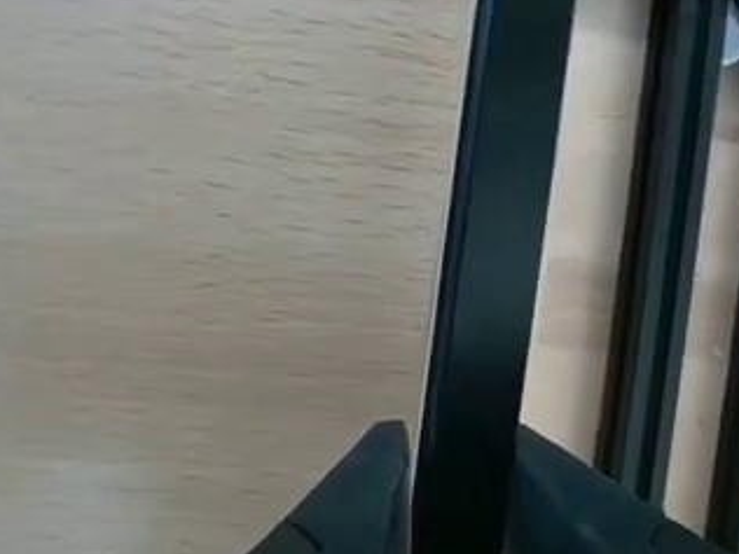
- What distance separates the surface at x=623, y=288 from the surface at x=415, y=75 (inches)? Leave out the unit.
= 4
- How far is the surface at x=26, y=309 from me, looking through this camera (inches)? Leave out the unit.
= 10
- How far into the scene is the surface at x=415, y=75, counting from the camera (inches)? Leave out the unit.
= 11
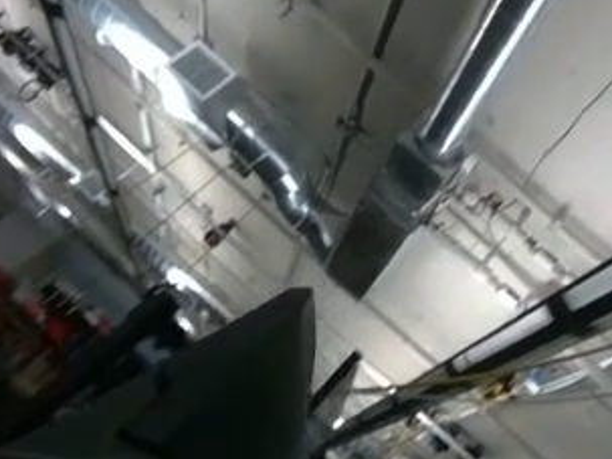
- What distance separates the surface at x=39, y=191 from the surface at x=235, y=443 (inches)? Leave out the unit.
= 225
- How far is the surface at x=522, y=433 from me, looking through this camera (inches)? Leave out the unit.
= 159
- How far into the scene is the surface at x=598, y=229, counting from the camera (inches)? Leave out the unit.
= 100
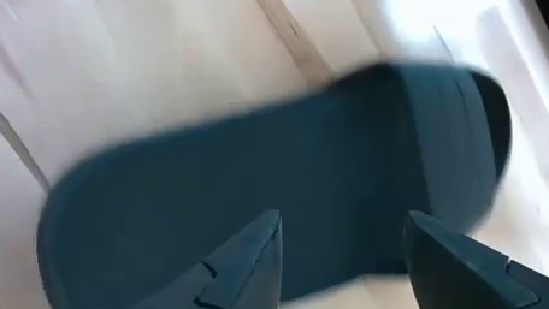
- What distance separates the surface at x=279, y=66 from the surface at x=456, y=158 (inches)? Leave out the unit.
= 4
- How far is the surface at x=63, y=61 from me, looking through this camera (inches)? Leave out the unit.
= 6
- How far into the scene is the surface at x=279, y=66, counting from the camera (inches)? Leave out the unit.
= 8
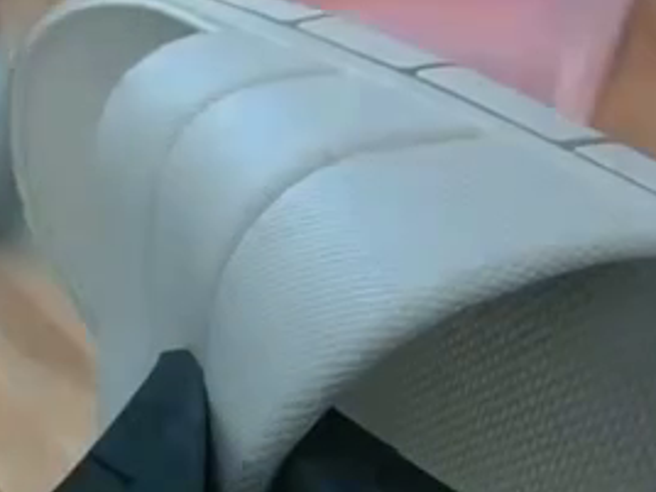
- What distance separates the surface at x=627, y=121 from the surface at x=189, y=233 (inches)? Leave out the unit.
= 6
- How far is the surface at x=627, y=121 from me, looking through this camera (inches)? Leave out the unit.
= 9
- How far into the scene is the surface at x=412, y=324, counting from the camera (inches)? Leave out the unit.
= 3
